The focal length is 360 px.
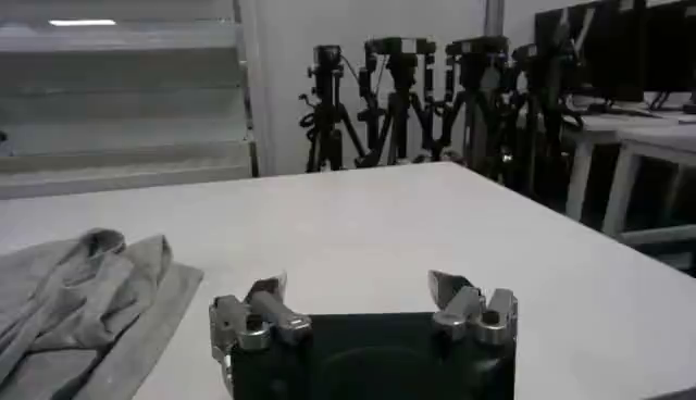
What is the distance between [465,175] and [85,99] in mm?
1314

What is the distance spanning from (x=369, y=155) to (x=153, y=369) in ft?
3.400

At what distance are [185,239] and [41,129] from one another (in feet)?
3.955

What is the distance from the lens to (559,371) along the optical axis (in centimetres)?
24.9

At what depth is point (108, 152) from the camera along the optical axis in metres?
1.271

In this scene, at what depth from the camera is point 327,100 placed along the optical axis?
3.815ft

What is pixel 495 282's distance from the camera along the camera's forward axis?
353 mm

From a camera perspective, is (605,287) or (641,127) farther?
(641,127)

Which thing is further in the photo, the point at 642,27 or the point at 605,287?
the point at 642,27

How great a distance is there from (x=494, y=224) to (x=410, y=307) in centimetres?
22.1

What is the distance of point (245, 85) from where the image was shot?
895mm

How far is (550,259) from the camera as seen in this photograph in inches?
15.39

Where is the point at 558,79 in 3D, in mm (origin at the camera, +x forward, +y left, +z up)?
(1255, -724, 446)

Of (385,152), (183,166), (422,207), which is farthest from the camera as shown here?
(385,152)

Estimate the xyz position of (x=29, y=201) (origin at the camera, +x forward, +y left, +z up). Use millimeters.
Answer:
(633, 573, 9)

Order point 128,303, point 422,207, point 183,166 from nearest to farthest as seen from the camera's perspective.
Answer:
point 128,303 → point 422,207 → point 183,166

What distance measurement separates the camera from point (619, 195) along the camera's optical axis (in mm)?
1149

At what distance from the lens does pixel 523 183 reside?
1.354 meters

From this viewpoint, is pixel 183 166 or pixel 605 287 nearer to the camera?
pixel 605 287

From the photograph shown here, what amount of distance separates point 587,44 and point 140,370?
68.15 inches

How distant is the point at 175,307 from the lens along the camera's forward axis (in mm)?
317

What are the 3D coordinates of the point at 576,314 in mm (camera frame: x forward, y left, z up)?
(304, -191, -92)

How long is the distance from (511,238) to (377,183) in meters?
0.283
